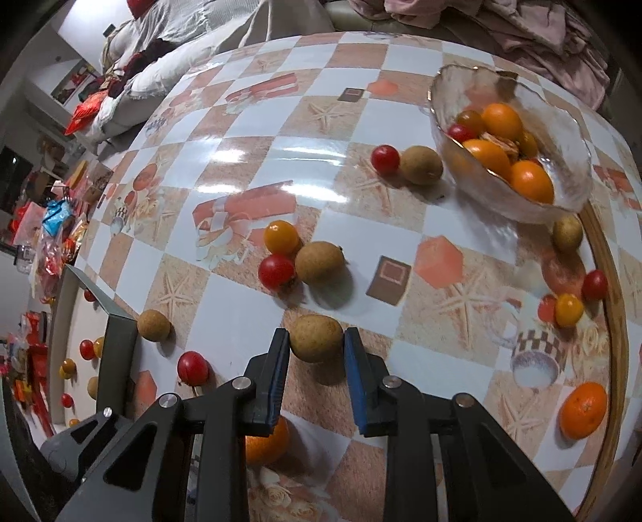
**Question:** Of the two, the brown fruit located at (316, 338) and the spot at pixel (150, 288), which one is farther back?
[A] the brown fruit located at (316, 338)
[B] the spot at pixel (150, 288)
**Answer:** B

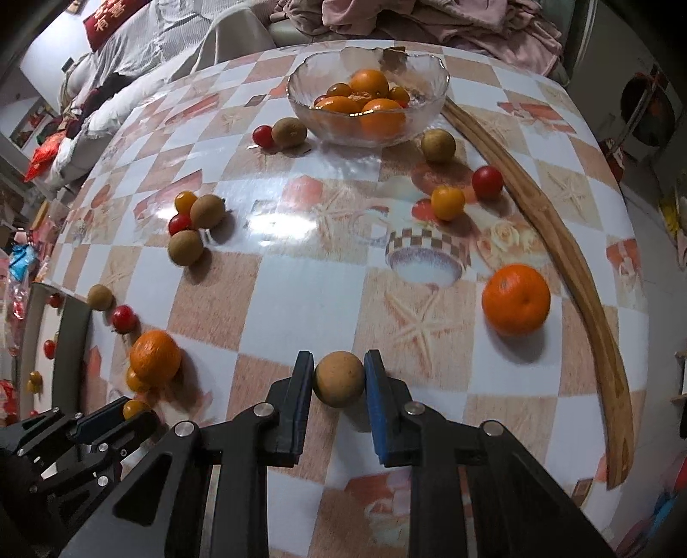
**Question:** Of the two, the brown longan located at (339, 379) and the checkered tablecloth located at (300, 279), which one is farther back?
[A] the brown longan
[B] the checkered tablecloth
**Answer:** B

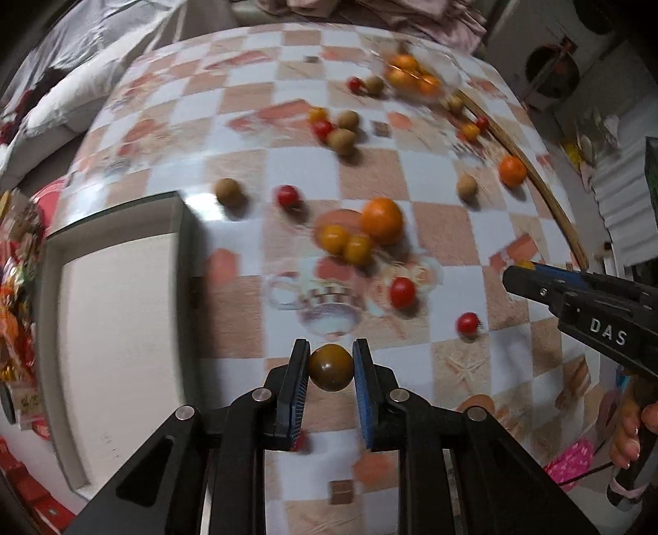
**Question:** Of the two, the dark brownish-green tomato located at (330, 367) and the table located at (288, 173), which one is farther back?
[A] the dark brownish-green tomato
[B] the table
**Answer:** B

